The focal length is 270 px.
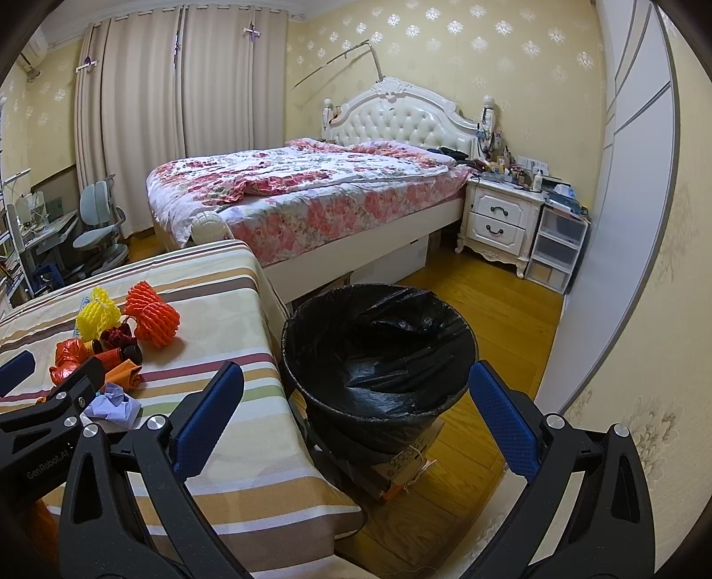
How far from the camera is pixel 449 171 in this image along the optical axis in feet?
4.894

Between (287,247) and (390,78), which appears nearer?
(287,247)

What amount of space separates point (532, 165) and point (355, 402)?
6.714ft

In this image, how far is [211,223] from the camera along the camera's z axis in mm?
598

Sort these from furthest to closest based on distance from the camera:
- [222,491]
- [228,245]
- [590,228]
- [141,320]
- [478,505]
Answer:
[590,228]
[478,505]
[228,245]
[141,320]
[222,491]

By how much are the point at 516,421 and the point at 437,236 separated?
186.6 cm

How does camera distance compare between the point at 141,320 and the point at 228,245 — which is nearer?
the point at 141,320

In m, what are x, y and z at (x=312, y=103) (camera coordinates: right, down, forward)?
(-0.546, -2.234, 2.766)

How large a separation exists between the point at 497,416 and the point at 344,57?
130.29 inches

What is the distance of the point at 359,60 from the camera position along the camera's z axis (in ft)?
6.937

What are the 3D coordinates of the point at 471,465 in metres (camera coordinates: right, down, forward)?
(0.347, 0.542, 0.655)

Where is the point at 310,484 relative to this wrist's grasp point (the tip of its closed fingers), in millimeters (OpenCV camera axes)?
(-33, 97, 20)

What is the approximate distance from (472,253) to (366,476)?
1765 mm

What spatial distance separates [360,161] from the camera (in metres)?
1.413

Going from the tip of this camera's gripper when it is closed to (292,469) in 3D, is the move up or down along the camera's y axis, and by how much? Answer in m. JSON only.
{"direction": "down", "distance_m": 0.090}

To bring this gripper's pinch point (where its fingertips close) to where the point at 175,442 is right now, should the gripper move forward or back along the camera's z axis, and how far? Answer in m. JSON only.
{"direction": "back", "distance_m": 0.076}

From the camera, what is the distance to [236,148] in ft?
8.484

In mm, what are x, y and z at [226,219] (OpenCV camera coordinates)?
(-358, -185, 675)

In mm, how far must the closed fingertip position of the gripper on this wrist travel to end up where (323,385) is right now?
279

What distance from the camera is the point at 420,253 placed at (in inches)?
62.47

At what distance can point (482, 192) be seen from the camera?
1560mm

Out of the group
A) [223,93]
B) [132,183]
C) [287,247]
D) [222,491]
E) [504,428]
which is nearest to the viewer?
[504,428]

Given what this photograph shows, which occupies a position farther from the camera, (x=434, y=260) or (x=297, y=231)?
(x=434, y=260)

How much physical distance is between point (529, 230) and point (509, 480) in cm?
143.9

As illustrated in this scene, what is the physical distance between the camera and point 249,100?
2407mm

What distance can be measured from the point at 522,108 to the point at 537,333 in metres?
1.608

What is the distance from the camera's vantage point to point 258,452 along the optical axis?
0.537ft
